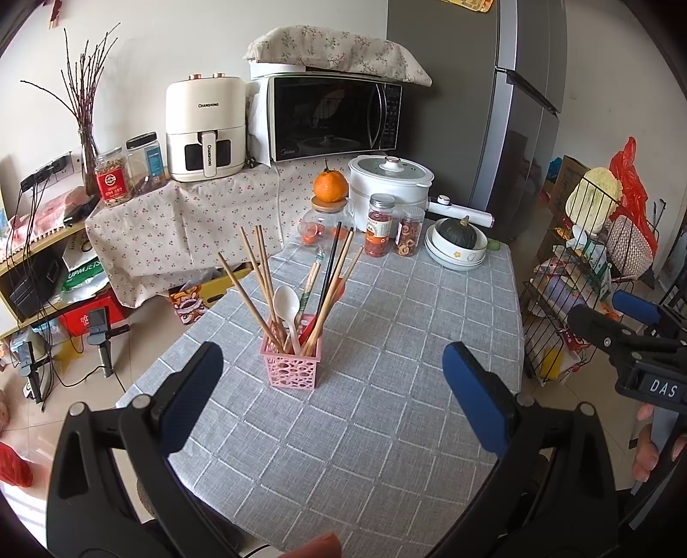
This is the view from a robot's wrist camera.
* **point-to-point distance the spot at pixel (362, 247)–the grey checked worktop seen at (387, 429) (cm):** 44.7
* **the spot at pixel (306, 119) depth (cm):** 63.4
* **more distant: the spot at pixel (362, 247) or the grey checked worktop seen at (387, 429):** spot at pixel (362, 247)
* **the white spoon seen at (287, 307) ↔ the spot at pixel (268, 159) distance (cm):** 51.1
* **shallower of the spot at pixel (331, 141) and the pink perforated plastic basket seen at (292, 369):** pink perforated plastic basket seen at (292, 369)
* **extra camera distance the spot at pixel (277, 453) compared to the spot at pixel (257, 492) (cm):** 4.9
* **the white spoon seen at (287, 307) z distance from camera (cm):** 35.2
* **distance to the spot at pixel (268, 159) minus distance to the spot at pixel (393, 370) (cm):** 28.4
